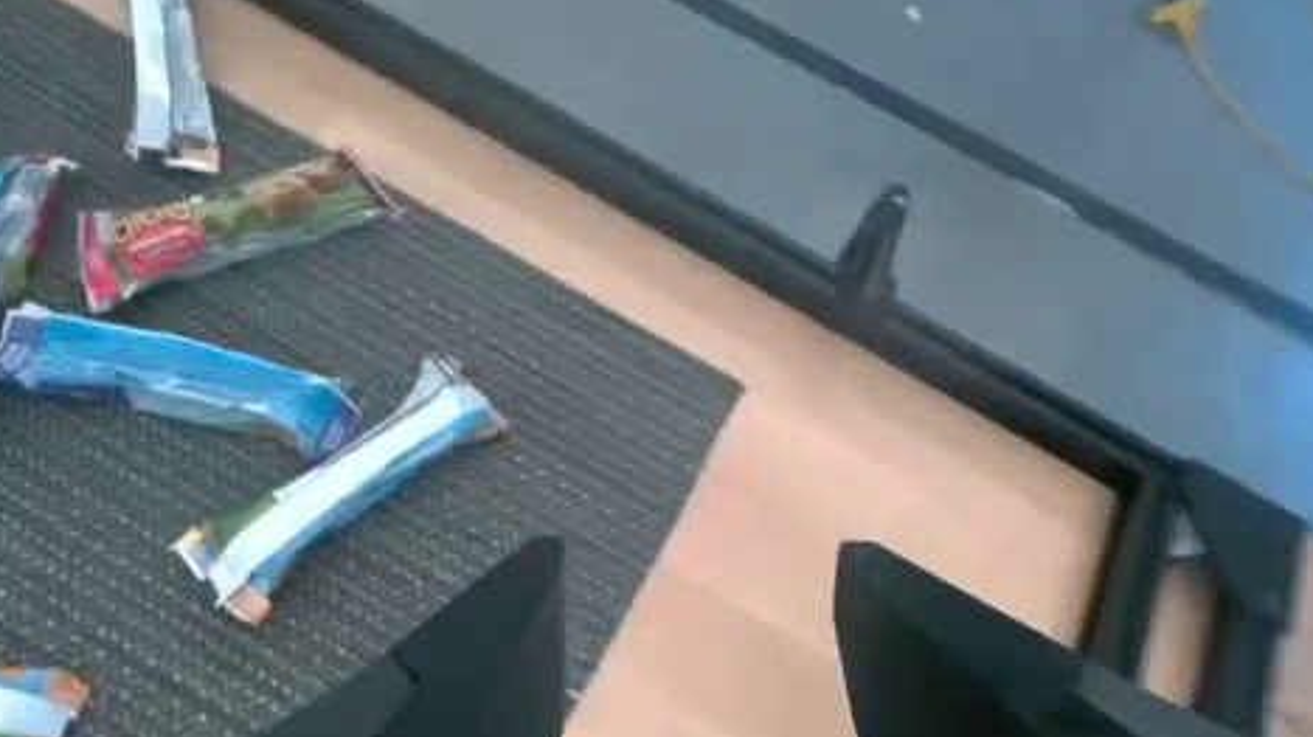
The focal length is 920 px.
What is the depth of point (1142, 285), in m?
1.717
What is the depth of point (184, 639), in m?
0.325
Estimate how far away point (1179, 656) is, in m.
0.391
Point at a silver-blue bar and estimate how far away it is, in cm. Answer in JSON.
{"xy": [344, 482], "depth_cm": 34.3}
